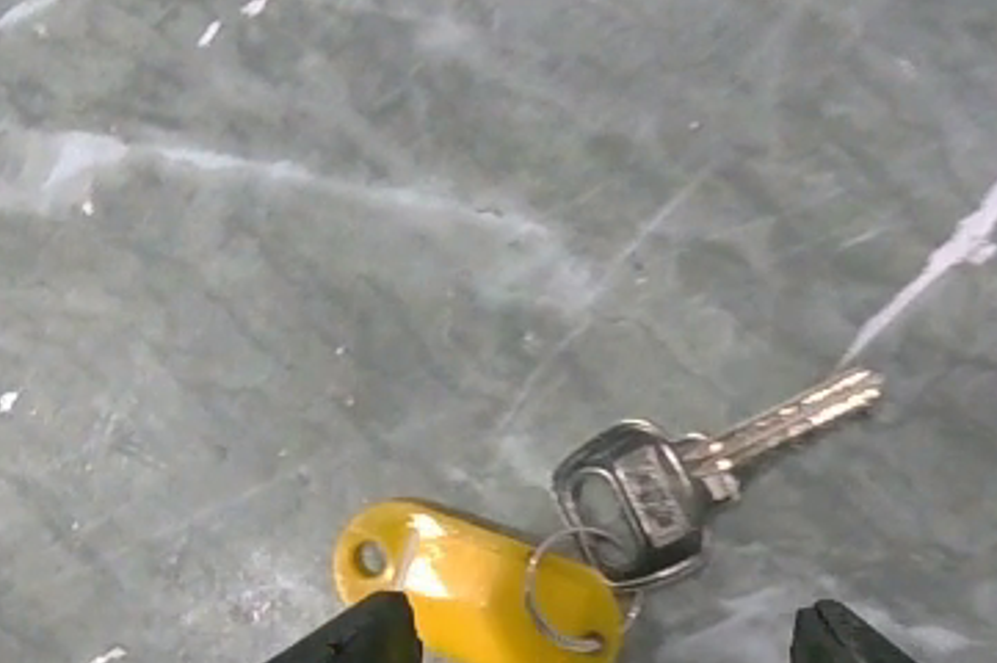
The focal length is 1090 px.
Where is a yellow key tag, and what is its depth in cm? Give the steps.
Location: (462, 567)
Endpoints: (341, 538), (616, 654)
Size in the image = √((616 − 341)² + (654 − 538)²) = 298 px
Actual size ≈ 4.9 cm
Distance from the camera = focal length × actual size / size in the image = 1090 × 4.9 / 298 = 17.9 cm
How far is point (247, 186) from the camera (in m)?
0.178
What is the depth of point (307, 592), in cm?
17.9
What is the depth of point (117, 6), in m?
0.180
